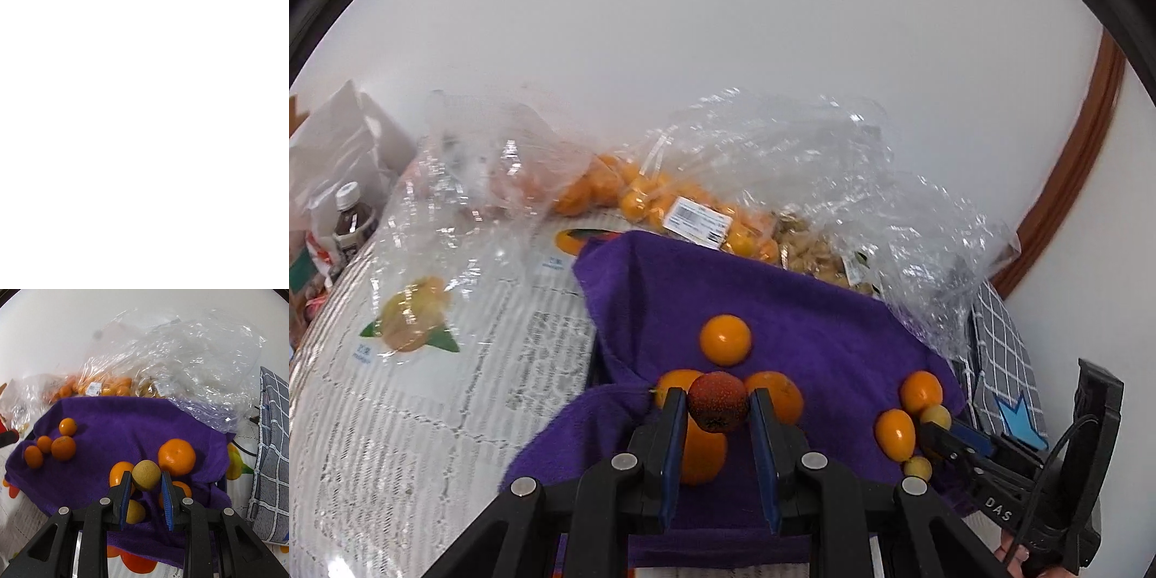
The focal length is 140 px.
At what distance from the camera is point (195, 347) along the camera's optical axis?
0.189 m

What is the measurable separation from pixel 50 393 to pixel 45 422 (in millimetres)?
137

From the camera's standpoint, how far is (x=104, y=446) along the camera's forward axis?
0.658 ft

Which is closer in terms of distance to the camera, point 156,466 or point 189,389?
point 156,466

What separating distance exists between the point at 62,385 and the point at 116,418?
0.798ft

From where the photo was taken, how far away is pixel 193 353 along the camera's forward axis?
0.201 m

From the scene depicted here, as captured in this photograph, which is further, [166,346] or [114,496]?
[166,346]

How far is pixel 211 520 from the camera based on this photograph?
0.060m

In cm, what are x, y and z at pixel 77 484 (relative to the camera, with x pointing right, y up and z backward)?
(-8.9, -6.6, -15.7)

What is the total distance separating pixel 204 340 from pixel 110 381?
22.5 centimetres

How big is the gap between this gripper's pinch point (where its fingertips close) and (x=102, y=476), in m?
0.068

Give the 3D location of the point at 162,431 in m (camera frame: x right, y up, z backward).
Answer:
(0.028, 0.004, -0.210)

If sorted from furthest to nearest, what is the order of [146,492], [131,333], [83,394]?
[83,394] → [131,333] → [146,492]

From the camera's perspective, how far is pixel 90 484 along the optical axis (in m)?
0.156

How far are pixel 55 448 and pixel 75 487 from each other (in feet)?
0.221

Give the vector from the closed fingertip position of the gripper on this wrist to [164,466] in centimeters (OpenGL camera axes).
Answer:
(1.9, 0.7, -1.6)

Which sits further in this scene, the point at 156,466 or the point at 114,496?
the point at 156,466

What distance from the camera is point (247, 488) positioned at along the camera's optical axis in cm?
13.0

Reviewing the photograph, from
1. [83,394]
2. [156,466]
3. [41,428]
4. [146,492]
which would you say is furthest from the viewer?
[83,394]

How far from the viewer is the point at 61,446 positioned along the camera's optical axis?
0.566 feet

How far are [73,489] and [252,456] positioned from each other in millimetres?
266

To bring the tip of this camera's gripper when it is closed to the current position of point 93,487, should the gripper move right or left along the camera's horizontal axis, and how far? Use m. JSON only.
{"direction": "left", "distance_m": 0.067}

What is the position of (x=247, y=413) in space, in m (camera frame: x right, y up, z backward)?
(0.147, 0.031, -0.154)

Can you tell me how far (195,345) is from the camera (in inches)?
7.27

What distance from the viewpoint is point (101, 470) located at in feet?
0.562

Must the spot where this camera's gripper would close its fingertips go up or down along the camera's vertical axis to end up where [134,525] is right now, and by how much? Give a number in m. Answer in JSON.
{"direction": "down", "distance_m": 0.048}

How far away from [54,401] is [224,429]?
16.45 inches
